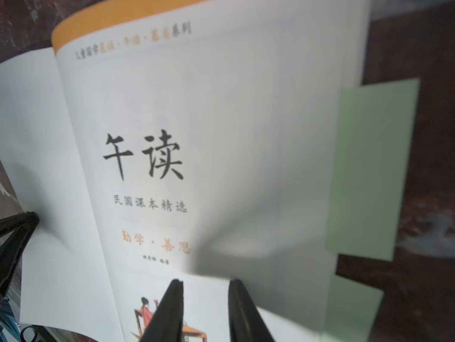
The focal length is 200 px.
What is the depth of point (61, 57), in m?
0.119
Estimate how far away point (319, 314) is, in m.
0.084
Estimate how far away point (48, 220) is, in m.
0.211
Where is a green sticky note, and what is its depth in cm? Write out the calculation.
Location: (378, 108)
Edge pixels: (356, 255), (381, 83)
Size in the image = √((381 - 356)² + (255 - 83)²) = 174 px
Actual size ≈ 5.2 cm
Depth = focal length · actual size / size in the image = 200 · 5.2 / 174 = 6.0 cm
